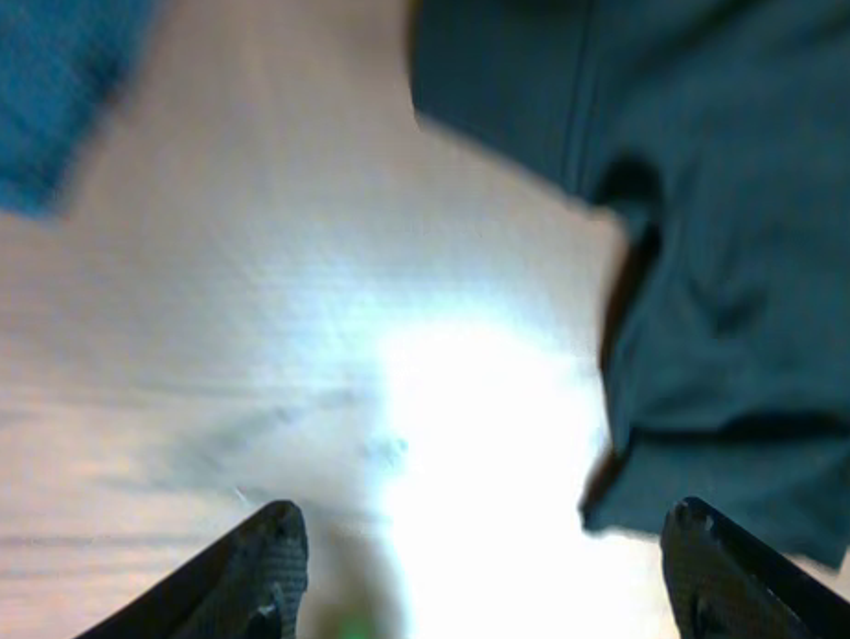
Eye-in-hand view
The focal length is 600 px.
Prompt: Sideways adjustment for the black fabric near <815, 131>? Reply in plain English.
Response: Around 0.14 m right.

Prompt: The black fabric near <815, 131> — depth? Reply in plain English.
Response: That's 0.25 m.

